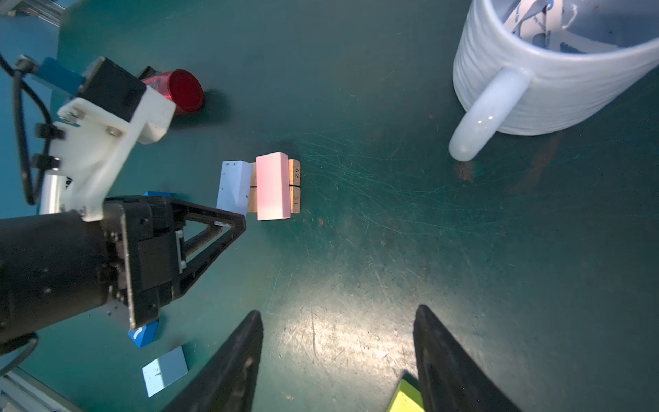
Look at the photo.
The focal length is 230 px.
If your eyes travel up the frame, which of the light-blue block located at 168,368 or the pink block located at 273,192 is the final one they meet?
the pink block
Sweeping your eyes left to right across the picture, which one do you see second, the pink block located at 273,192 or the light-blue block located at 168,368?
the pink block
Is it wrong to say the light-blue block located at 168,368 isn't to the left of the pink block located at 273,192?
yes
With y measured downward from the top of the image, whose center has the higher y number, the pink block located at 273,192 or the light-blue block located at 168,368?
the light-blue block
